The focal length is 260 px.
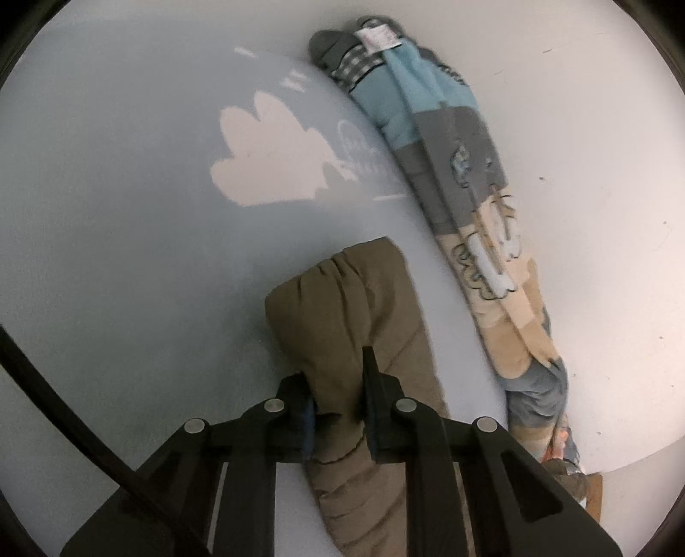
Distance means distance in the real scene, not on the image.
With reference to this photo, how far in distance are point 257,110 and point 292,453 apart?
0.716ft

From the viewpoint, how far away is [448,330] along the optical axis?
0.964 ft

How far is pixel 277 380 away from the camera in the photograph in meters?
0.120

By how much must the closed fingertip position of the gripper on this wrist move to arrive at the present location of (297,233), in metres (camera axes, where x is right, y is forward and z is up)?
(-0.027, 0.030, 0.067)

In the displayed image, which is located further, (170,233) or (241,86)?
(241,86)

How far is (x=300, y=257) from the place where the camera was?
157 millimetres

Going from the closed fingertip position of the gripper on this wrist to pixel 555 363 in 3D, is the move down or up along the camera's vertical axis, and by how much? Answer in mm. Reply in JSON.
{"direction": "down", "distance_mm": 119}

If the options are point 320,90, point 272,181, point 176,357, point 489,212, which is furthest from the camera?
point 489,212

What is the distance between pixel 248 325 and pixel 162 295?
4.3 centimetres

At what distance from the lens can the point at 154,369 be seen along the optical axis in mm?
80

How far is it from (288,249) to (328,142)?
5.47 inches

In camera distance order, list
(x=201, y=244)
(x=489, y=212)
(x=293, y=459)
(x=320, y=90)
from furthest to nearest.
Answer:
1. (x=489, y=212)
2. (x=320, y=90)
3. (x=201, y=244)
4. (x=293, y=459)

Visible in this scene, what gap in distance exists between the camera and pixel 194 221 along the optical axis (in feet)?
0.366

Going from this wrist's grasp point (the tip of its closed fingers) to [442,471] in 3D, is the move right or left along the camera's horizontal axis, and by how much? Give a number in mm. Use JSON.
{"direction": "right", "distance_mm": 24}

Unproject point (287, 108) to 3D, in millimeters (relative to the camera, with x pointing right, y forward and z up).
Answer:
(-48, 197, 161)

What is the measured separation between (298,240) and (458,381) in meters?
0.252

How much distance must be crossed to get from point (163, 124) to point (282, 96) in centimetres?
13.3

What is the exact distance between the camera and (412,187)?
0.358 meters

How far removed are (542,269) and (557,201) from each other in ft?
0.772

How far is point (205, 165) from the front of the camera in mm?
123

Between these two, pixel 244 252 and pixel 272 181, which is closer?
pixel 244 252

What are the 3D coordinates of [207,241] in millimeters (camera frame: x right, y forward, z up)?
(-64, 115, 21)

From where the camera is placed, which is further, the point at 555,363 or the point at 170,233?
the point at 555,363

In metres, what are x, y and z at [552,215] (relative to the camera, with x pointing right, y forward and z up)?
(0.676, 0.622, 0.226)

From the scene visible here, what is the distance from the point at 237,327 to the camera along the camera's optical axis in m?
0.114

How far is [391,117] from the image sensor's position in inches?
12.23

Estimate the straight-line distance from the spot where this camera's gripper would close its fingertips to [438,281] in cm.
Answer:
22.7
